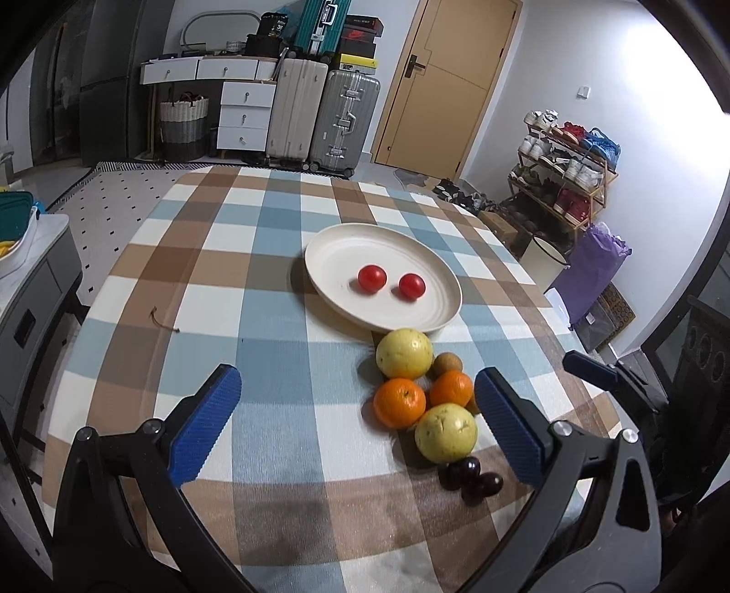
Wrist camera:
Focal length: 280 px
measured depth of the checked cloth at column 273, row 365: 226 mm
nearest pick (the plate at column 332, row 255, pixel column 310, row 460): pixel column 310, row 460
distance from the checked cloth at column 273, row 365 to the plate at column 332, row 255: 173 mm
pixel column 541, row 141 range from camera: 1292 mm
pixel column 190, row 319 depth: 231 mm
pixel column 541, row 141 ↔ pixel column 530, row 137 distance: 95 mm
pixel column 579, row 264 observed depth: 1109 mm
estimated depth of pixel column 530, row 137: 1361 mm
